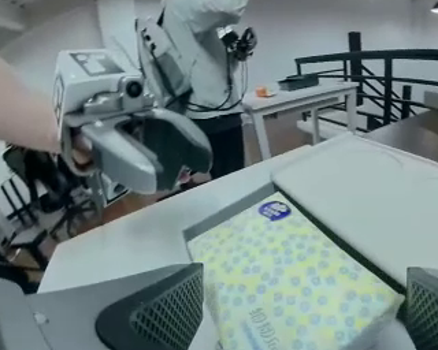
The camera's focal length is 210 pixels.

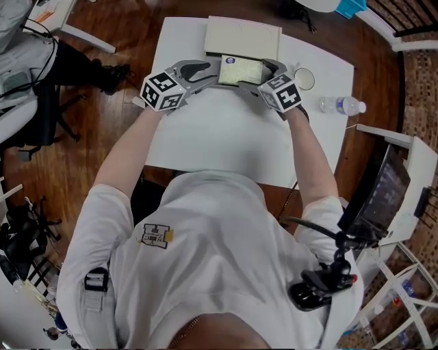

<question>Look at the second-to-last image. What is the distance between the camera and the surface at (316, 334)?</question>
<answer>7.8 centimeters.</answer>
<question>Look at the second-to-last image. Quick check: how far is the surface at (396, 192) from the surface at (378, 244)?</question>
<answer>6.7 centimeters.</answer>
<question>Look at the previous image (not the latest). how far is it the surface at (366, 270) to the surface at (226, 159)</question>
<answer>100.7 centimeters.</answer>
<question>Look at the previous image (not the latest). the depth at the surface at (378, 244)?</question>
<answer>11.3 centimeters.</answer>
